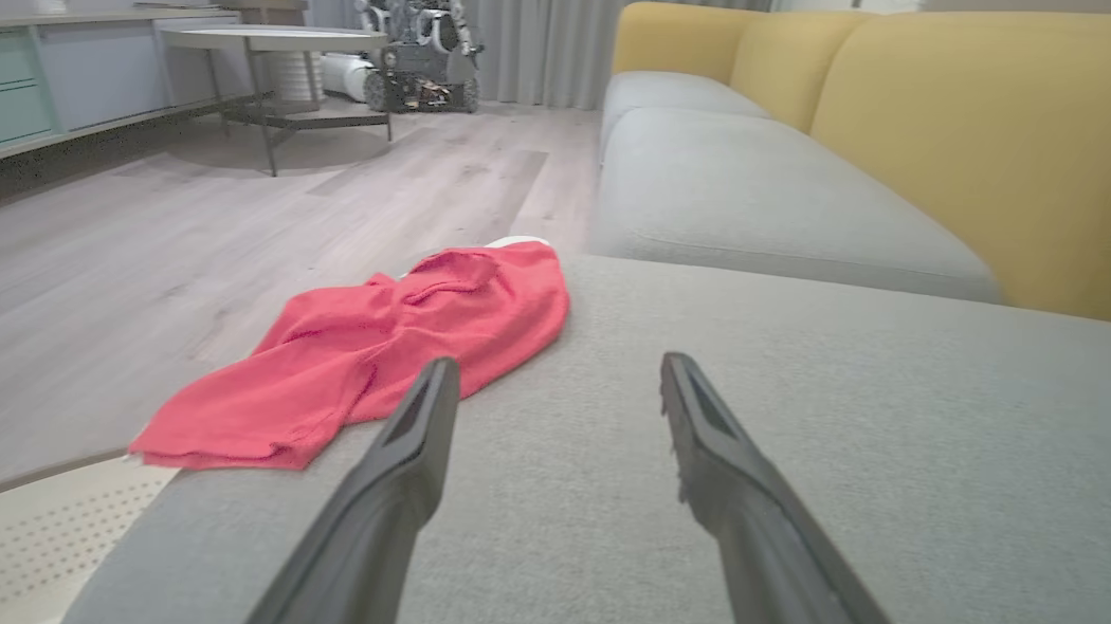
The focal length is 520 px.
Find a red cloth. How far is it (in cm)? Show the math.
Position in the image: (474, 310)
Edge pixels: (138, 452), (559, 268)
Apparent size = √((559 - 138)² + (452 - 268)²) = 459 px
Real size ≈ 31.0 cm
Depth = focal length × real size / apparent size = 520 × 31.0 / 459 = 35.1 cm
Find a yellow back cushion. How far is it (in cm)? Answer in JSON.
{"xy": [1038, 122], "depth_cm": 71.8}
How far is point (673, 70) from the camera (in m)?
2.747
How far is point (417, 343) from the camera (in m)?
0.328
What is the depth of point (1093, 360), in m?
0.409
